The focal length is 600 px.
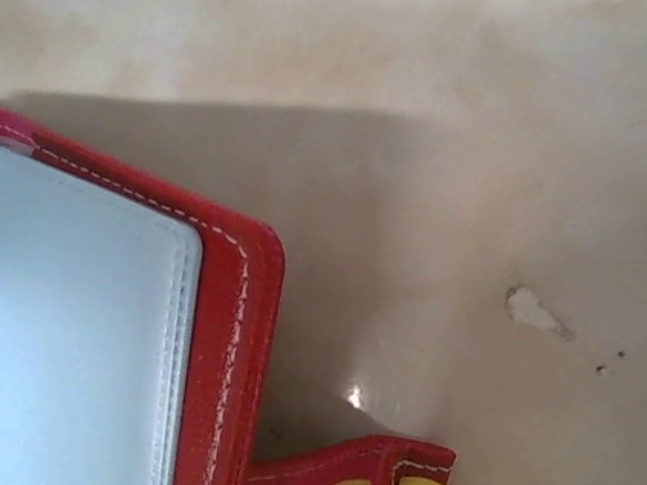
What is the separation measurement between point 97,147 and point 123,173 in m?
0.02

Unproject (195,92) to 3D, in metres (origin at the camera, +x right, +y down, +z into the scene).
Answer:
(-0.021, -0.025, 0.105)

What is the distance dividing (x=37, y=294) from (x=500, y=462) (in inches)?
3.17

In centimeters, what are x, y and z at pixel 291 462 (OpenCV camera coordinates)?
(-0.6, 3.9, 10.5)

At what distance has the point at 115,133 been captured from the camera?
111 millimetres

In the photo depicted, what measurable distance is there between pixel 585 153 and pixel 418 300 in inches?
1.34

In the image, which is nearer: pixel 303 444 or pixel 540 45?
pixel 540 45

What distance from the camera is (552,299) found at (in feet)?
0.29

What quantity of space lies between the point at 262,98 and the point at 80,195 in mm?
32

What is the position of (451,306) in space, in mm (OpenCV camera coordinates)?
(21, 10, 95)

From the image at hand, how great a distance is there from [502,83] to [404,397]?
5.3 cm

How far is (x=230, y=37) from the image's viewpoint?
0.10m

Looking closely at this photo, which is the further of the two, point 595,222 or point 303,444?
point 303,444

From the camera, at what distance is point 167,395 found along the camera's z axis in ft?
0.30

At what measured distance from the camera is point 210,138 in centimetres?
10.5

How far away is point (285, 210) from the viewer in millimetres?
103

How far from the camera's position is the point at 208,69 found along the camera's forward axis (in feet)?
0.34

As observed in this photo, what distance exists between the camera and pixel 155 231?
0.09 metres

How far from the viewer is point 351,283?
0.330 feet
